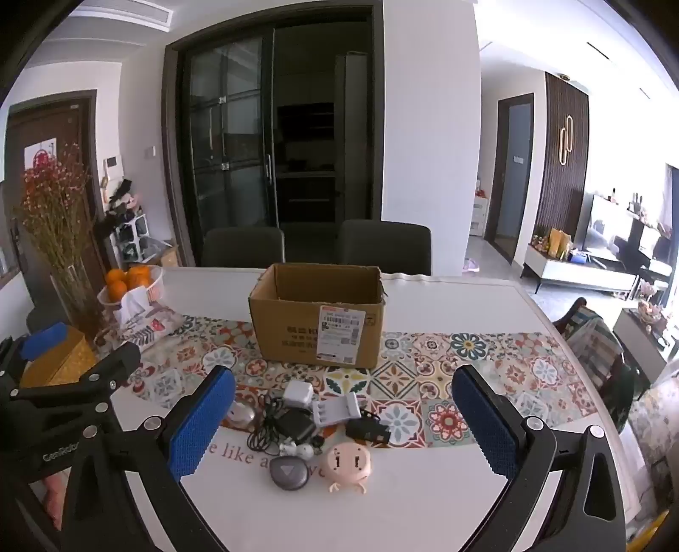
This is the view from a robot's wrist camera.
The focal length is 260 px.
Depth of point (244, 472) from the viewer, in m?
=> approx. 0.306 m
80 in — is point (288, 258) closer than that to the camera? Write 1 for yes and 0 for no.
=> 0
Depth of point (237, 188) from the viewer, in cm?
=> approx. 167.4 cm
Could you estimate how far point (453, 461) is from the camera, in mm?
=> approx. 319 mm
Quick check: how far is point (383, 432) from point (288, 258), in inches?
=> approx. 98.2 in
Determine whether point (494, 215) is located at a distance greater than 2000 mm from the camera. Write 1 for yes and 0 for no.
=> 1
